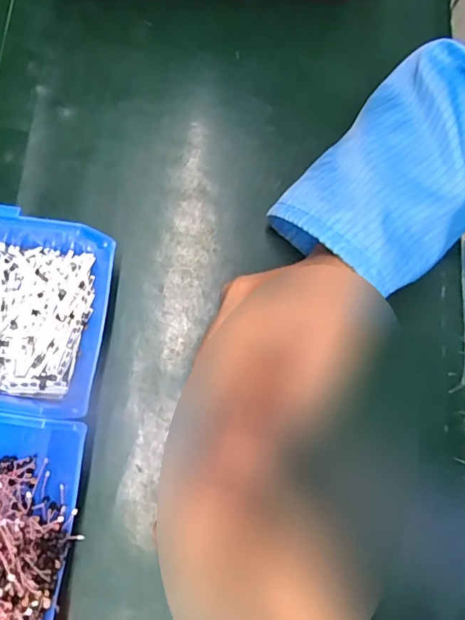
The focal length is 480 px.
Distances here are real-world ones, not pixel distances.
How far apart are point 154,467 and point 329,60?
1.178 feet

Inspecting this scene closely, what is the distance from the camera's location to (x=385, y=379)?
39.4 cm

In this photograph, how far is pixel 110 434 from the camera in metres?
0.35

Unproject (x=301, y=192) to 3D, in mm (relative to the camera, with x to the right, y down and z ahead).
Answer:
(48, -86, 345)

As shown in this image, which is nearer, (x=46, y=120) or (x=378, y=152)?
(x=378, y=152)

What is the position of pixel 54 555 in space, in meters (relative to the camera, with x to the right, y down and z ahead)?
(-0.105, 0.140, 0.285)

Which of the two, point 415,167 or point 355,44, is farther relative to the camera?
point 355,44

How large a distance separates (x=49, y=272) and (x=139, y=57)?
0.687ft

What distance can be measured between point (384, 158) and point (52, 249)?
24.5cm

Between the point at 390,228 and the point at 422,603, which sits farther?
the point at 422,603

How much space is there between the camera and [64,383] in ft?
1.09

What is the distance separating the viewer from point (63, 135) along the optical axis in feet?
1.24

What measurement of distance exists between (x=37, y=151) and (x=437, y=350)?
35.0cm

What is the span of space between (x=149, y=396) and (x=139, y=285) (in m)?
0.08

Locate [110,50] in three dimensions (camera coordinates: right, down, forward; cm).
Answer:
(-10.9, -23.1, 39.6)

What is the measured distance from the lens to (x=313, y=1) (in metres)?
0.40

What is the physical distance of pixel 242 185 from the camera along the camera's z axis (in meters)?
0.39

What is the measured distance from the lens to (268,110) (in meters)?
0.40

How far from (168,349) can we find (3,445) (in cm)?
13.2

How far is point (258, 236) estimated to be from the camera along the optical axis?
1.249 ft

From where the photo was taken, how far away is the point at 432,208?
12.69 inches
